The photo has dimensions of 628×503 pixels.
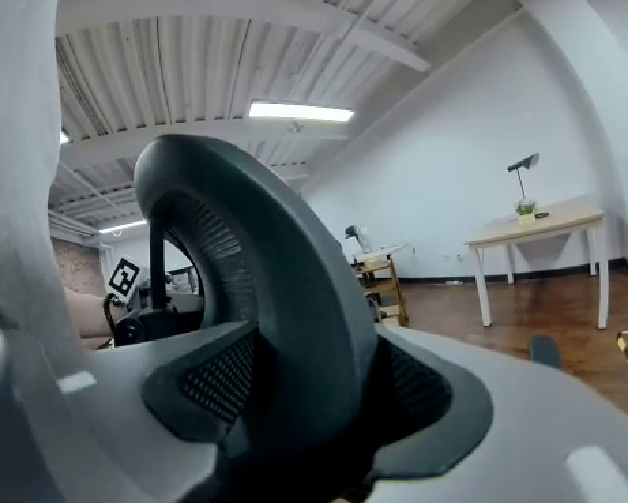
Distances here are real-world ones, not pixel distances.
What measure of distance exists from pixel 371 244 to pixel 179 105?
3.529 m

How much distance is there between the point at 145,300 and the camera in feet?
0.894

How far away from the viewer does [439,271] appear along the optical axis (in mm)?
2614

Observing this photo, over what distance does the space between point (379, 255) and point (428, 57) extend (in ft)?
7.883

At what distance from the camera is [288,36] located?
49.80 inches

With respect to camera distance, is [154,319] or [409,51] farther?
[409,51]

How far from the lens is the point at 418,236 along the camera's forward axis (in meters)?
2.750

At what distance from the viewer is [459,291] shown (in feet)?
7.194

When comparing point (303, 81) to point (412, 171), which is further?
point (412, 171)

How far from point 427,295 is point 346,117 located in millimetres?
2400

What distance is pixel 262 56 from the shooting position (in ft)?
4.699

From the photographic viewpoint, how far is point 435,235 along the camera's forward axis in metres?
2.515

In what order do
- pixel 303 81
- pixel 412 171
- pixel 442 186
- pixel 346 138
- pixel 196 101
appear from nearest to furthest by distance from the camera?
pixel 196 101, pixel 303 81, pixel 442 186, pixel 412 171, pixel 346 138

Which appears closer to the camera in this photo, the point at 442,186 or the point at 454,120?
the point at 454,120

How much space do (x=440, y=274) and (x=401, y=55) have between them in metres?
2.715

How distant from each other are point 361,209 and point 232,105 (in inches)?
103.69

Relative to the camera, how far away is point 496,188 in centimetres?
167.6

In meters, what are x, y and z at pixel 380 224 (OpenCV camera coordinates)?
(1.116, -0.443, 3.318)

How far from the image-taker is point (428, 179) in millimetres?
2344

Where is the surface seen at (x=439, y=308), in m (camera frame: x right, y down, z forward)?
(1.331, 0.640, 2.000)

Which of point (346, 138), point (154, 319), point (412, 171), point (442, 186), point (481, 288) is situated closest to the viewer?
point (154, 319)

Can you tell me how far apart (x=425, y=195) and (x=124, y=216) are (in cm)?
539.7

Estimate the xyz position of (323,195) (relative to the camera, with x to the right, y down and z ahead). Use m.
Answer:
(0.215, -1.259, 4.516)
